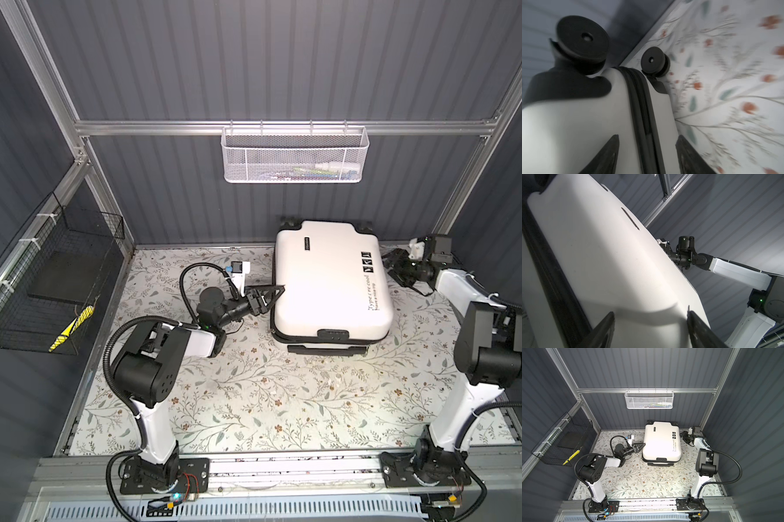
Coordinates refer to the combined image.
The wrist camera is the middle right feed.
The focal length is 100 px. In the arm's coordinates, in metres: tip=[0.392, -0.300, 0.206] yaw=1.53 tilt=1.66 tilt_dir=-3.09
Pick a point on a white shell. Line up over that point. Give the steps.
White shell: pixel (601, 249)
Spot straight below the gripper: (650, 317)
Error right in the picture ≈ -0.075 m
Error up in the picture ≈ 0.027 m
Picture right, in the arm's axes = (cos(yaw), sin(yaw)) = (cos(1.53), sin(1.53)) = (0.041, 0.999)
Picture up, in the arm's axes = (-sin(yaw), cos(yaw)) = (-0.999, 0.041)
Move = error right × picture right + error up × picture up = -0.075 × (0.041, 0.999) + 0.027 × (-0.999, 0.041) = (-0.030, -0.074) m
New position = tip + move = (0.392, -0.300) + (-0.030, -0.074) = (0.362, -0.374) m
Length of the move = √((-0.030)² + (-0.074)²) = 0.080 m
Lined up to begin with (within 0.02 m)? 0.080 ≥ 0.02, so no
